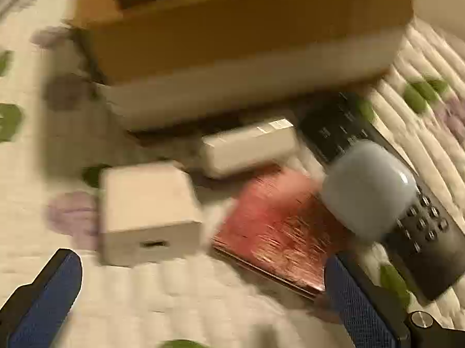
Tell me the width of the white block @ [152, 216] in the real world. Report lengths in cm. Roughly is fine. ~5 centimetres.
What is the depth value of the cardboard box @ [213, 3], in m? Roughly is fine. ~0.13 metres.
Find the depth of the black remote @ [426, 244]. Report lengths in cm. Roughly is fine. ~15 centimetres.
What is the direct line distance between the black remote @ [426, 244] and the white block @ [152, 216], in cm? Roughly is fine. ~15 centimetres.
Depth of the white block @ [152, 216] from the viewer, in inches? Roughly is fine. ~6 inches.
